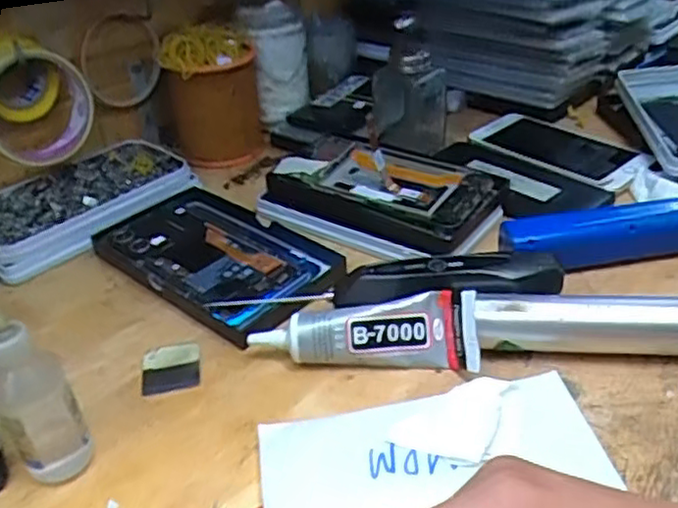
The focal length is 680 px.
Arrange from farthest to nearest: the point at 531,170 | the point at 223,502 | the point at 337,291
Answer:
the point at 531,170 > the point at 337,291 > the point at 223,502

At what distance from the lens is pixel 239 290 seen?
46.0 cm

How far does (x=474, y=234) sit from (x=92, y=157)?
0.351 m

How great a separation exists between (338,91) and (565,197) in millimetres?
265

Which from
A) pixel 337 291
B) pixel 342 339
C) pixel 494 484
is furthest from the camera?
pixel 337 291

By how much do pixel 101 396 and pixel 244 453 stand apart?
3.97 inches

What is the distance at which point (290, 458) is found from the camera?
346 mm

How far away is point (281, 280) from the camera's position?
0.469 metres

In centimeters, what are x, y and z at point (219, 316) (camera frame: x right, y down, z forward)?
(-7.8, 4.1, 44.2)

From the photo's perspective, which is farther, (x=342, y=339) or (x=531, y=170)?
(x=531, y=170)

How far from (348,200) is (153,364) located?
7.53 inches

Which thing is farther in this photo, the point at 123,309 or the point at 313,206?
the point at 313,206

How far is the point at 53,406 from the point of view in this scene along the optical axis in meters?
0.340

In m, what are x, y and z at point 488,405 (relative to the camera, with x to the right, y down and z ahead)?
(0.080, 0.081, 0.360)

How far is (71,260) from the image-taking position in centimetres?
52.4

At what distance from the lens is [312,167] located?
21.60 inches

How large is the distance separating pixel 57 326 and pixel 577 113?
530 mm

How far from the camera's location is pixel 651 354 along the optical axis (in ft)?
1.289

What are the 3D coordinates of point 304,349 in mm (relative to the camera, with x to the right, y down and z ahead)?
(-20, 57, 405)

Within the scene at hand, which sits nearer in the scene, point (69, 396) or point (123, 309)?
point (69, 396)

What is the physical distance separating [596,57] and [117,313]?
55.6 centimetres

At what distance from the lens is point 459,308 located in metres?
0.385

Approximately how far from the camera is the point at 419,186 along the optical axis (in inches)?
20.41
